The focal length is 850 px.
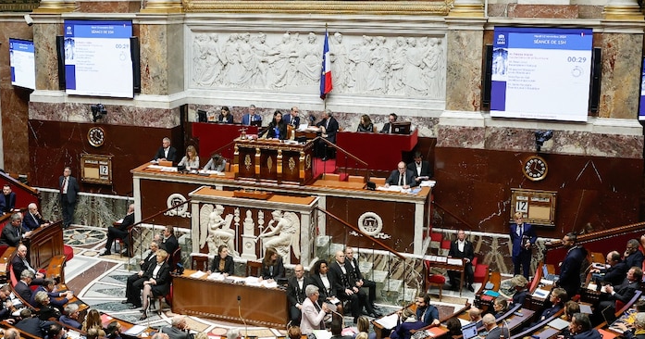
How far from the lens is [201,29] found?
1929 centimetres

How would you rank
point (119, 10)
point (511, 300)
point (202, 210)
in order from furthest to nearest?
point (119, 10), point (202, 210), point (511, 300)

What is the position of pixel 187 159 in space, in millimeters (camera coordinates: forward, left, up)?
(17235, 2767, 199)

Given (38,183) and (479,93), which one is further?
(38,183)

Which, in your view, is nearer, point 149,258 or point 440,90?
point 149,258

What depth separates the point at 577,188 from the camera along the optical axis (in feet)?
53.5

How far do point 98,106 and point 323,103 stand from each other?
5.13 m

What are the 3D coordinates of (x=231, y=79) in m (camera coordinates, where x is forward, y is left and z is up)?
(19.25, 2.07, 2.05)

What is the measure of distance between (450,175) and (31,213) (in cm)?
812

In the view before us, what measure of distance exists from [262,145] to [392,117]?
2.77 m

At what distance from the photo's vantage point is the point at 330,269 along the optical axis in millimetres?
13836

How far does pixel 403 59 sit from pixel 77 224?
8.30 metres

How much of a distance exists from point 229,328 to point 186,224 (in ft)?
13.2

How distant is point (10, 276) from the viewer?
1271cm

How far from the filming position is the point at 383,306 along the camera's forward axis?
48.6 feet

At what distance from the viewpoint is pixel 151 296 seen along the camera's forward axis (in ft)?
46.1

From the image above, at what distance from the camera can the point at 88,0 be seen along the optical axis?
19.3m

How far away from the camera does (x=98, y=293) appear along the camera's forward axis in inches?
585

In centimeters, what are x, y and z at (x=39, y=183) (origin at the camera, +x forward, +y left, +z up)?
(2004, 683, -34)

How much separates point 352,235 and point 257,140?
8.61ft

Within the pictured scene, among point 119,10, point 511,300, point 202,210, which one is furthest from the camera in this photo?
point 119,10

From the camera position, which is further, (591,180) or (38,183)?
(38,183)

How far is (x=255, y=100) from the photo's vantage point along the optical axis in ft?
62.4
